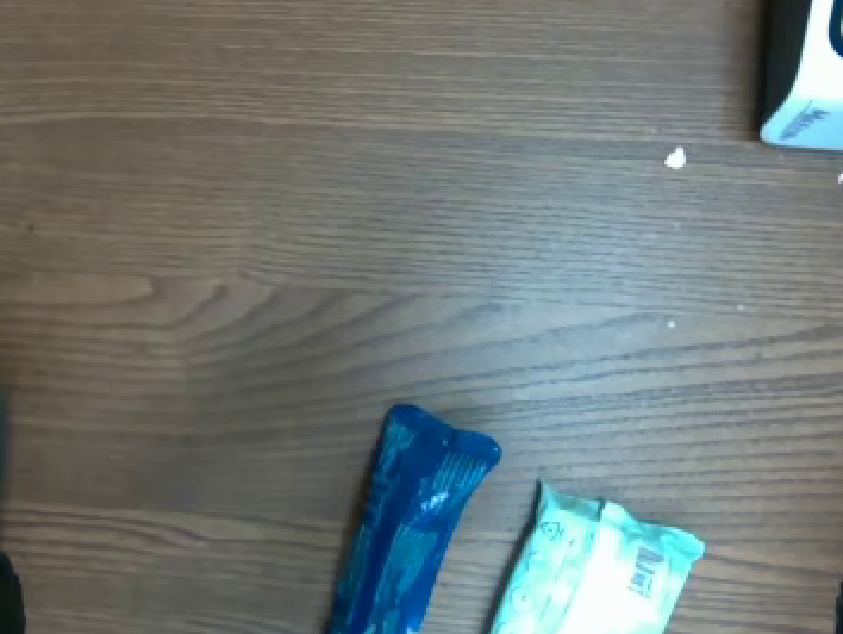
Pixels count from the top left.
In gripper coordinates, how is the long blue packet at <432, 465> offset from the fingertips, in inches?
right 0.3 inches, down 6.1 inches and forward 9.3 inches

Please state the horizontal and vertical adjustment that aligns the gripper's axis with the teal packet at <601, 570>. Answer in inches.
right 3.5 inches and down 7.8 inches

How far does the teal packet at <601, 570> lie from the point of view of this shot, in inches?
14.7 inches

